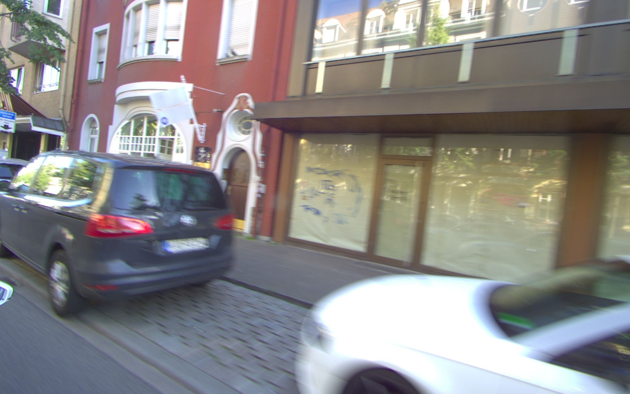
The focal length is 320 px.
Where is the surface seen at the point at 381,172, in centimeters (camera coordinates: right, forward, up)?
(141, 707, 69)

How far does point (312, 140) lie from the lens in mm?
8090

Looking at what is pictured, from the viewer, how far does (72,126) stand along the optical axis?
1447 centimetres

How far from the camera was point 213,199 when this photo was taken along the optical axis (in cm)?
394

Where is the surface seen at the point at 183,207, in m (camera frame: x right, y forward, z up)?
(-1.44, 3.52, -0.02)

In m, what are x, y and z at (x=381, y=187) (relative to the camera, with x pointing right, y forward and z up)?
(1.42, 7.08, 0.38)

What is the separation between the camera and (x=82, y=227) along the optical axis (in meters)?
3.09

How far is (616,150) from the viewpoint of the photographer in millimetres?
5086

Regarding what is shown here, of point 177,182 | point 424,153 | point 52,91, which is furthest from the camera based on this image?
point 52,91

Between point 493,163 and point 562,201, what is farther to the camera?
point 493,163

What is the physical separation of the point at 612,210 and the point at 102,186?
23.1ft

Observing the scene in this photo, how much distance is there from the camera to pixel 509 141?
588cm

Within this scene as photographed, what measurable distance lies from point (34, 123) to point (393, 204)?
1574cm

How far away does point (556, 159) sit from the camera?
18.1 feet

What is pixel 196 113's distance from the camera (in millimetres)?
10222

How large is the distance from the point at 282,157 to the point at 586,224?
6371 mm

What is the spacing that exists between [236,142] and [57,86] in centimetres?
1321

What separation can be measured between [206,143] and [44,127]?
30.0 feet

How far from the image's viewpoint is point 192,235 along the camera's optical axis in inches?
142

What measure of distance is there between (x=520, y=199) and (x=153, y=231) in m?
5.85

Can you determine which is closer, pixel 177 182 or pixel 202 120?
pixel 177 182

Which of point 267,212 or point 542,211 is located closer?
point 542,211

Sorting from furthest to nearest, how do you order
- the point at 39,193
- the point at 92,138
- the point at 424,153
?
1. the point at 92,138
2. the point at 424,153
3. the point at 39,193
